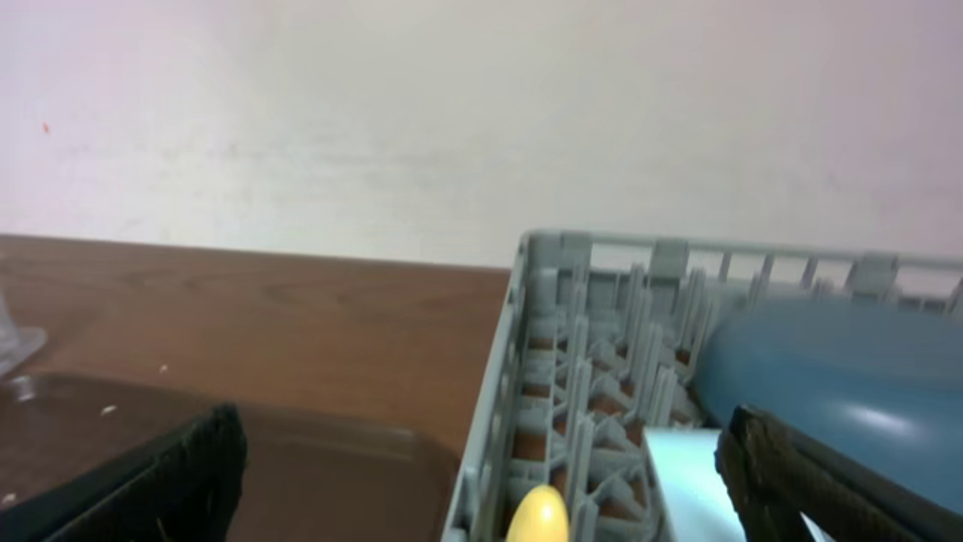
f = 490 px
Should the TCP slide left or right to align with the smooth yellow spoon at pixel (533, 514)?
right
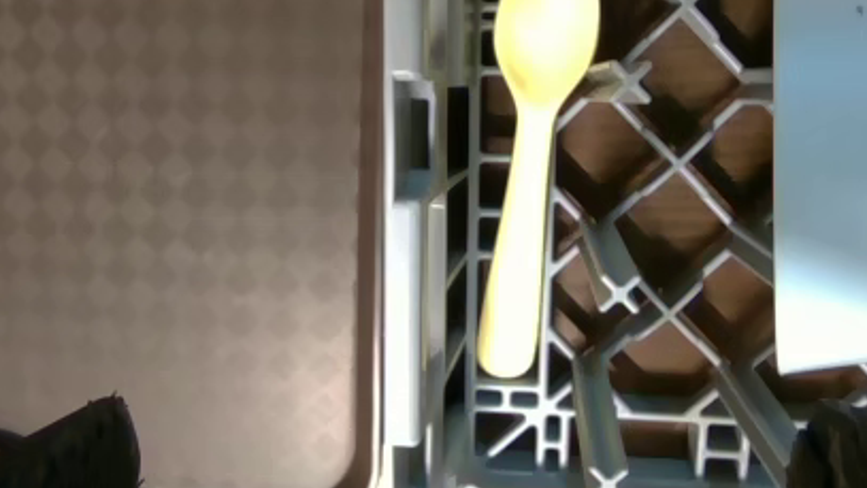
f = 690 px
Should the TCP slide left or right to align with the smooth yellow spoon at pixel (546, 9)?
right
